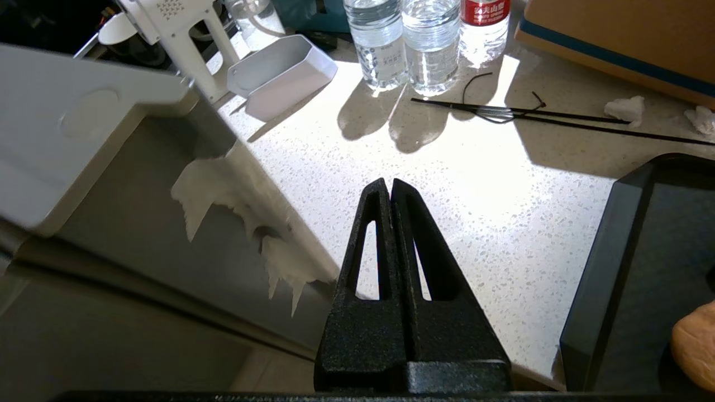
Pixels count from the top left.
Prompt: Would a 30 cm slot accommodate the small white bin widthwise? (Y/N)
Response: Y

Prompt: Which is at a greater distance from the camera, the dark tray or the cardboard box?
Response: the cardboard box

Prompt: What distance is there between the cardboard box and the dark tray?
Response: ~24.9 cm

